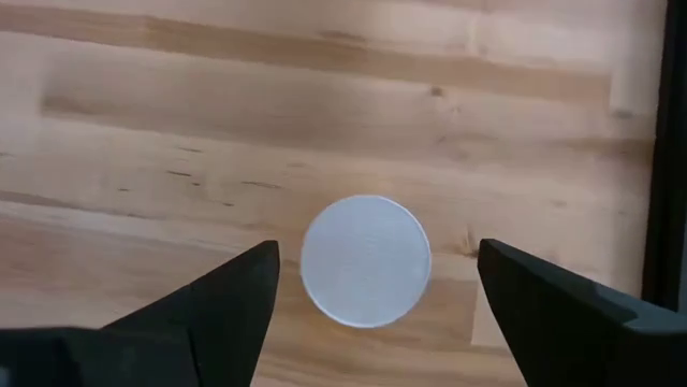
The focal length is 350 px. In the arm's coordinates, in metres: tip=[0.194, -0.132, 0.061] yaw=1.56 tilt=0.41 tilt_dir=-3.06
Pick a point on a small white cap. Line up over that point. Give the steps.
Small white cap: at (366, 254)
Going straight down, the gripper lands at: (383, 250)
Offset right in the picture ≈ -0.006 m
Offset up in the picture ≈ -0.001 m
Picture right, in the arm's axes = (cos(yaw), sin(yaw)) = (cos(1.56), sin(1.56)) = (0.011, 1.000)
Picture up, in the arm's axes = (-sin(yaw), cos(yaw)) = (-1.000, 0.011)
Move = offset right × picture right + offset up × picture up = -0.006 × (0.011, 1.000) + (-0.001) × (-1.000, 0.011) = (0.001, -0.006) m
New position = tip + move = (0.194, -0.132) + (0.001, -0.006) = (0.195, -0.138) m
Length of the move = √(0.001² + (-0.006)²) = 0.006 m
Already lined up (within 0.02 m)? 0.006 < 0.02, so yes
